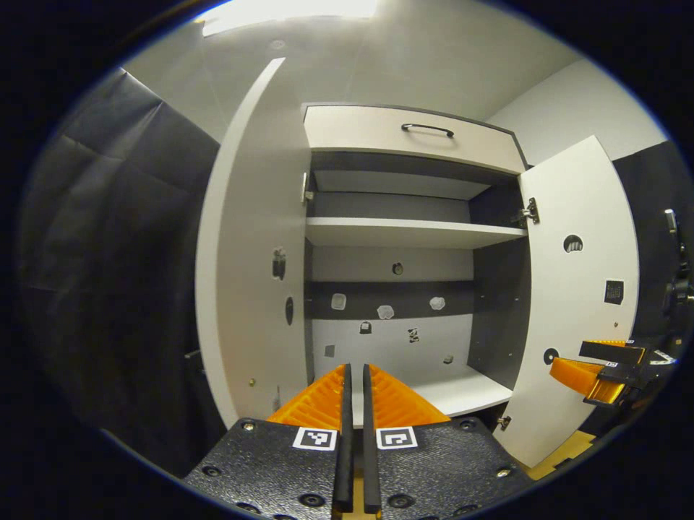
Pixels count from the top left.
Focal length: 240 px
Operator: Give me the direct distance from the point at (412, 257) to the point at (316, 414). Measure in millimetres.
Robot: 619 mm
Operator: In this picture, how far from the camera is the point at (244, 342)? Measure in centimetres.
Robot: 13.4 cm
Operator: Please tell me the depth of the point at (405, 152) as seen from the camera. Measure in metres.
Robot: 0.404 m
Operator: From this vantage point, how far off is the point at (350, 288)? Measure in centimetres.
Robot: 65.5 cm
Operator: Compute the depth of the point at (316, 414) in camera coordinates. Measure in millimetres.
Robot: 75 mm
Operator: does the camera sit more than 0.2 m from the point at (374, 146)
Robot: yes
